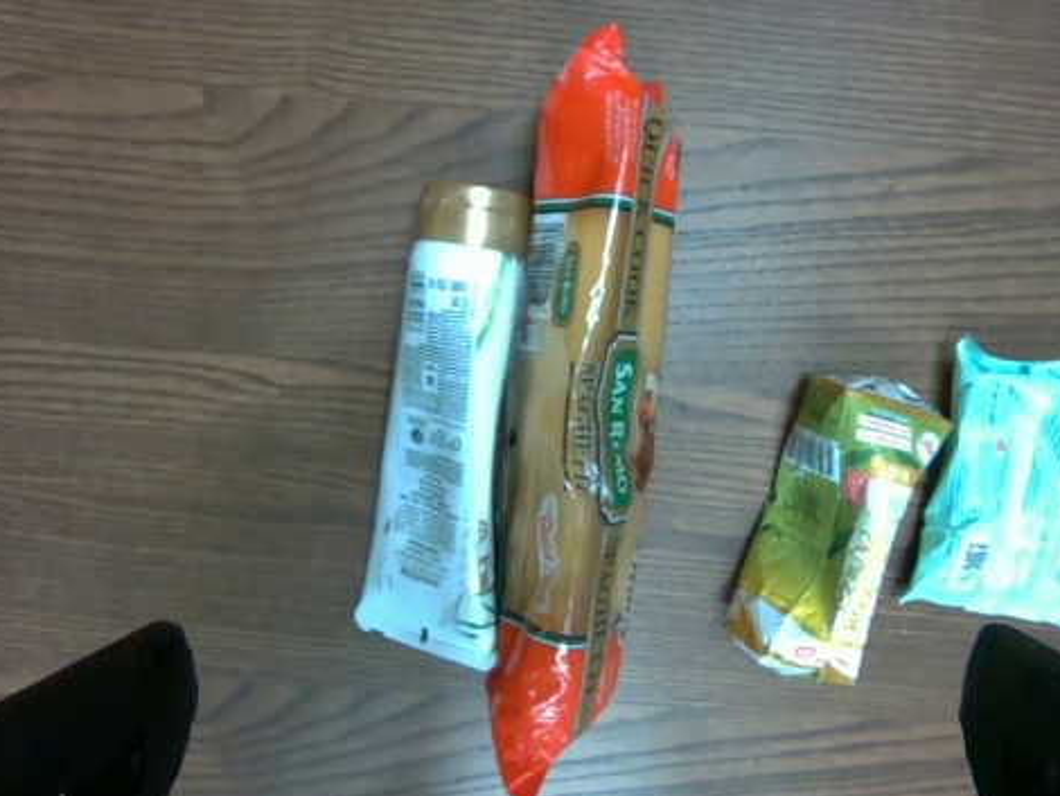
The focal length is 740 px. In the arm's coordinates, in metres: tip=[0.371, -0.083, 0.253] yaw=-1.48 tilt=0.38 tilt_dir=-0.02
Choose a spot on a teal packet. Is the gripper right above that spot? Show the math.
Teal packet: at (1043, 409)
Where the gripper would land: (540, 452)
Gap right in the picture ≈ 0.230 m
Gap up in the picture ≈ 0.018 m
Picture right, in the arm's axes = (cos(yaw), sin(yaw)) = (cos(-1.48), sin(-1.48)) = (0.091, -0.996)
Picture up, in the arm's axes = (-sin(yaw), cos(yaw)) = (0.996, 0.091)
Move = gap right * picture right + gap up * picture up = 0.230 * (0.091, -0.996) + 0.018 * (0.996, 0.091) = (0.039, -0.227) m
Target = tip + move = (0.371, -0.083) + (0.039, -0.227) = (0.410, -0.310) m
Distance to move = sqrt(0.039^2 + (-0.227)^2) = 0.230 m
Lined up (within 0.02 m)? 0.230 >= 0.02, so no
